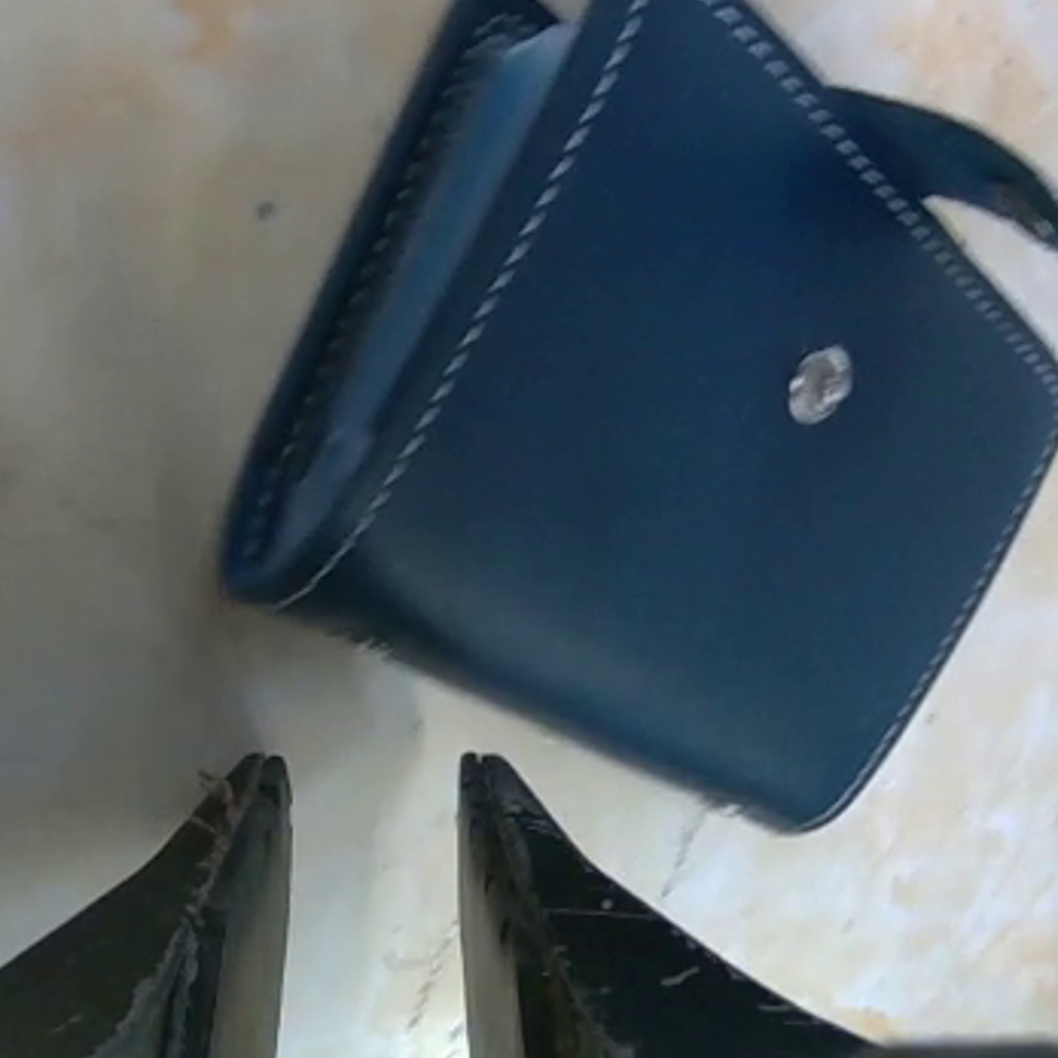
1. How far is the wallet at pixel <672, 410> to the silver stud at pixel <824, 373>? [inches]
0.9 in
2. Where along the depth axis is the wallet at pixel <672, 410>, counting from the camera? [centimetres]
14.3 cm
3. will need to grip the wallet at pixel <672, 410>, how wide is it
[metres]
0.075 m
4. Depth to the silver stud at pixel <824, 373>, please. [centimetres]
15.4 cm
